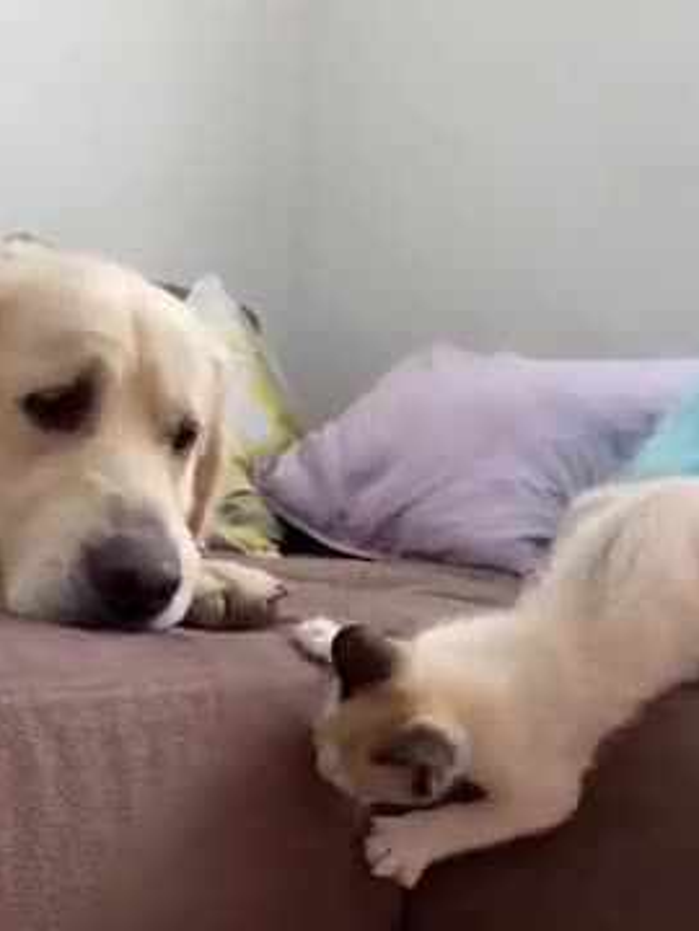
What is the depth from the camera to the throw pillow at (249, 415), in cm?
303.1
